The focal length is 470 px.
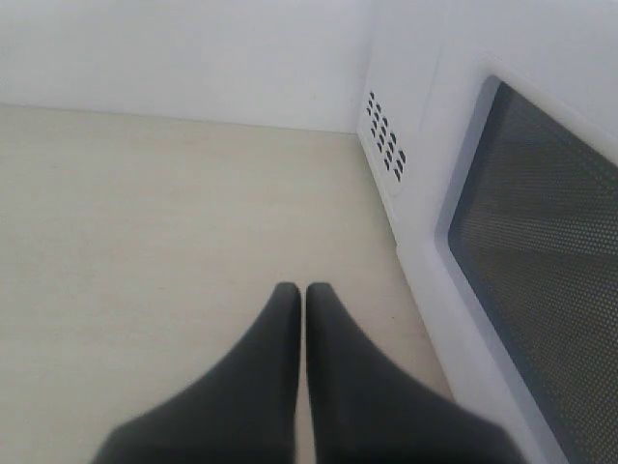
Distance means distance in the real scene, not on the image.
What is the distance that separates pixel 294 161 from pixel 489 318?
1.157ft

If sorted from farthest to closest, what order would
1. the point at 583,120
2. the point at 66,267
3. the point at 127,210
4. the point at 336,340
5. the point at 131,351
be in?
the point at 127,210, the point at 66,267, the point at 131,351, the point at 583,120, the point at 336,340

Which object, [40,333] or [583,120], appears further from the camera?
[40,333]

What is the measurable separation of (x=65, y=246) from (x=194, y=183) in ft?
0.509

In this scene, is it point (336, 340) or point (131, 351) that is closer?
point (336, 340)

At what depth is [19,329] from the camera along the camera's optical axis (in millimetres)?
342

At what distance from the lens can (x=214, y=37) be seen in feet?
1.957

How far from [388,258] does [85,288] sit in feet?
0.875

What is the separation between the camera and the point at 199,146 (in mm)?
612

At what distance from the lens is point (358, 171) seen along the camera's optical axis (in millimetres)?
601

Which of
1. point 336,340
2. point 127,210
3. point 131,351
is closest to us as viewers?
point 336,340

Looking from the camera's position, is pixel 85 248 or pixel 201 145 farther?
pixel 201 145

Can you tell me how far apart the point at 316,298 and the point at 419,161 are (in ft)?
1.037

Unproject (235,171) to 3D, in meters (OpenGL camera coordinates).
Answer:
(-0.086, 0.047, -0.567)

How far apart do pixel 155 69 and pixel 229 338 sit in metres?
0.406

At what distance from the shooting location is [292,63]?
0.621 m

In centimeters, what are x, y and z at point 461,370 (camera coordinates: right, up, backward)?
(10.6, -11.0, -33.0)

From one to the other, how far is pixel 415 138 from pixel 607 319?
23.5 cm

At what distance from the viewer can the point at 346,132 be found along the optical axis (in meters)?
0.692

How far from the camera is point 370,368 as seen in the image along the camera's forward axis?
0.242 feet

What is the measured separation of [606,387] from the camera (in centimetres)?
20.8

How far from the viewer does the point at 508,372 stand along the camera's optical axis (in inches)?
11.05

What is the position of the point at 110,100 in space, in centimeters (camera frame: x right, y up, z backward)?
(-26.3, 14.8, -64.2)
